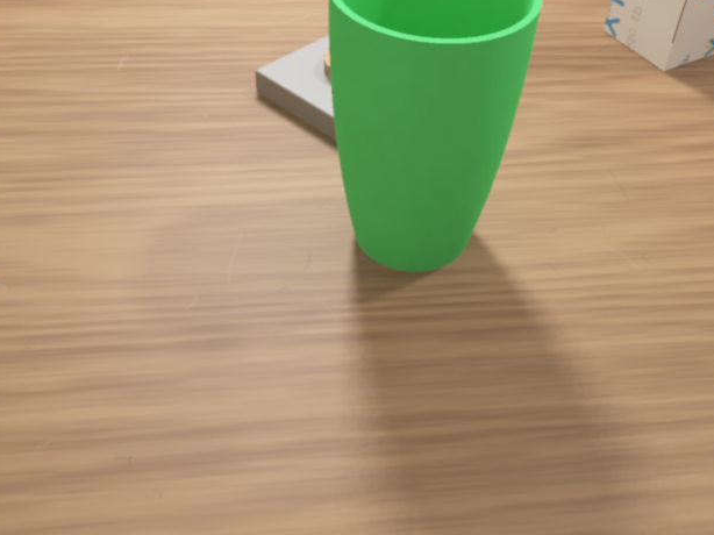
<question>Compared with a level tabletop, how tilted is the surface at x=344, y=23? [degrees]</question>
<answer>90</answer>
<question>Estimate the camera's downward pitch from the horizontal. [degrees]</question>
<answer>45</answer>
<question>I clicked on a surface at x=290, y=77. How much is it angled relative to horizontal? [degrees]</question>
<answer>0</answer>
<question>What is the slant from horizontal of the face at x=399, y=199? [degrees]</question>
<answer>82</answer>
